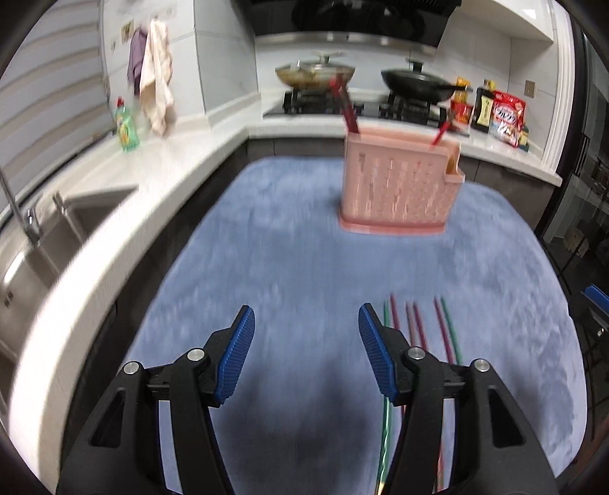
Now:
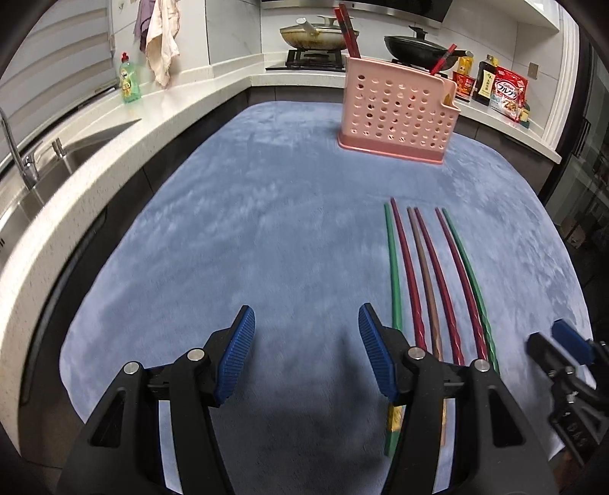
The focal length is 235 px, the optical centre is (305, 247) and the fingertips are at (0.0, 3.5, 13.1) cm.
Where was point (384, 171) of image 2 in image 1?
[385, 257]
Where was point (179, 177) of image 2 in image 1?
[183, 268]
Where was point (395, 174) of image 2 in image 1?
[395, 259]
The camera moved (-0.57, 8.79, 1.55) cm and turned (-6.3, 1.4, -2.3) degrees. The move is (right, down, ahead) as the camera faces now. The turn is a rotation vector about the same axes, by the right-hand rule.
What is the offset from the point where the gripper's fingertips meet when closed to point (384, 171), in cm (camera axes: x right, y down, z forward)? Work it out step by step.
In image 1: (385, 257)
Lens distortion: too large to triangulate
Depth ≈ 29.9 cm
Right of the camera ≈ 10.9 cm
Down from the camera ≈ -10.4 cm
Offset = (right, down, depth) - fingertips = (10.9, -10.4, 29.9) - (0.0, 3.5, 13.1) = (10.9, -13.9, 16.8) cm
Would the fingertips close on that exact spot? no
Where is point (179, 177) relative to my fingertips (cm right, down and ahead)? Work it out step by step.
In image 1: (183, 268)
Lens distortion: too large to triangulate
Depth ≈ 28.5 cm
Right of the camera ≈ -17.6 cm
Down from the camera ≈ -9.8 cm
Offset = (right, down, depth) - fingertips = (-17.6, -9.8, 28.5) - (0.0, 3.5, 13.1) = (-17.6, -13.3, 15.4) cm
Would the fingertips close on that exact spot? no
